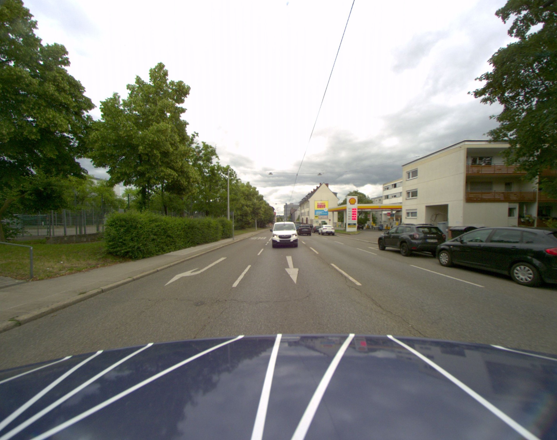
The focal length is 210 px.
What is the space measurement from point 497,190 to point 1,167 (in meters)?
40.1

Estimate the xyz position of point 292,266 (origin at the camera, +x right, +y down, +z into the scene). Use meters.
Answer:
(0.56, 1.90, 8.60)

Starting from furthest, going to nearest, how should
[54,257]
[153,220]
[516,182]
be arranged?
[516,182]
[153,220]
[54,257]

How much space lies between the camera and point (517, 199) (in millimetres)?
21415

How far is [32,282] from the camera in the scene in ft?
19.5

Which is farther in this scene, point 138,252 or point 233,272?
point 138,252

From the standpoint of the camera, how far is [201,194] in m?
29.0

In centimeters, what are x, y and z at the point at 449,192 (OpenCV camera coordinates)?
(1849, -296, 2318)

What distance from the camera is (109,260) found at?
346 inches

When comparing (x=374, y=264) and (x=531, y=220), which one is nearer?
(x=374, y=264)

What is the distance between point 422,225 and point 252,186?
34.5 metres

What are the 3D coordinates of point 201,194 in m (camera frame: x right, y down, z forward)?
(-10.85, -3.59, 30.23)

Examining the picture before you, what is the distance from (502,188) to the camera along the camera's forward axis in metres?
22.9

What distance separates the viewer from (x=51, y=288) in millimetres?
5596

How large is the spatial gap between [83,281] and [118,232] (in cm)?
287

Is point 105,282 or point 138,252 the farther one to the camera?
point 138,252

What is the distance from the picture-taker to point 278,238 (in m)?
14.2

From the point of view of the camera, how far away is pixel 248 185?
162 feet

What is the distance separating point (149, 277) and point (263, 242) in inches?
528

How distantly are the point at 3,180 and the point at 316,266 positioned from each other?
731 inches

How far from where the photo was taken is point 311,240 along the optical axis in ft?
71.9

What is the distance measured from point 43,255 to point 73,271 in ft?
7.53

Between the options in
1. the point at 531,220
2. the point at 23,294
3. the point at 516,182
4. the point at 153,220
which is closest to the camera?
the point at 23,294
